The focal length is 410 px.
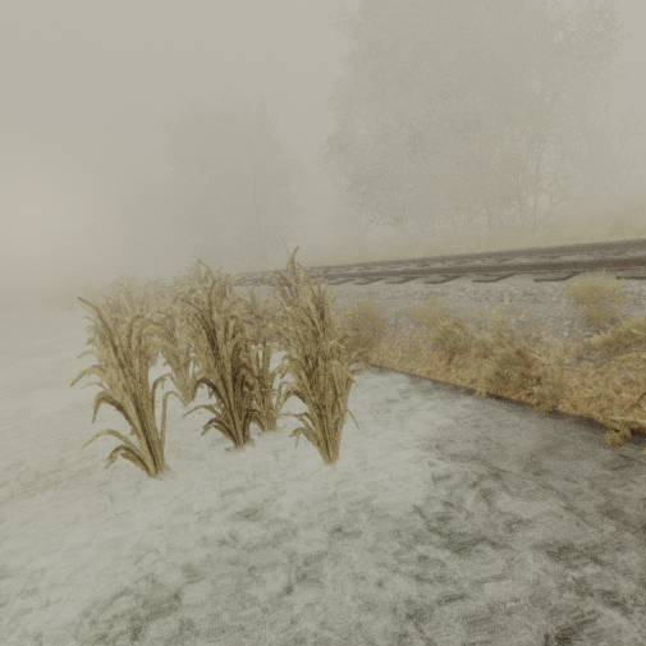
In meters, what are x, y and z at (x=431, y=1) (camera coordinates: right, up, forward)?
(5.16, 15.29, 18.72)

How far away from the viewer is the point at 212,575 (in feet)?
9.68

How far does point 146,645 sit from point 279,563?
89 centimetres

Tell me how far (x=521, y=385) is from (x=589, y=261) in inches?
108

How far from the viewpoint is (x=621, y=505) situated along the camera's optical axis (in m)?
2.80

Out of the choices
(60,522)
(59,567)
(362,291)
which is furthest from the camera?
(362,291)

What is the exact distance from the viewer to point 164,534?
3.46m

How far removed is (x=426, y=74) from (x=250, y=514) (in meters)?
23.6

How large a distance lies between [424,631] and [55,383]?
32.2 feet

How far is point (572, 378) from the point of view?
406cm

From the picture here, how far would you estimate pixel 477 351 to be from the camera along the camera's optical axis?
4.98 meters

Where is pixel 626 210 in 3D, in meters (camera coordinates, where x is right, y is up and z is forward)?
(11.27, 4.24, 15.47)

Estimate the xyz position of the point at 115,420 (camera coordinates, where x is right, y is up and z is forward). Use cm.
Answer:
(-321, -149, 632)

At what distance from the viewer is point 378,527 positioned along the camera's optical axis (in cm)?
307

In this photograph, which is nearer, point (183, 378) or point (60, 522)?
point (60, 522)

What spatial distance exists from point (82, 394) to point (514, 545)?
8.05m

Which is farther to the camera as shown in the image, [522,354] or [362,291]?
[362,291]

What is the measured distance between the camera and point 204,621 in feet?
8.55

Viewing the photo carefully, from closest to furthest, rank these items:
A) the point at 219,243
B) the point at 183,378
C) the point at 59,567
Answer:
the point at 59,567 < the point at 183,378 < the point at 219,243

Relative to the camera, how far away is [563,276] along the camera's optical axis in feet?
18.8

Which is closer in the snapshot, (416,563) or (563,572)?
(563,572)

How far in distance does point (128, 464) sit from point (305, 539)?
2709mm

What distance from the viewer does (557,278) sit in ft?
18.9
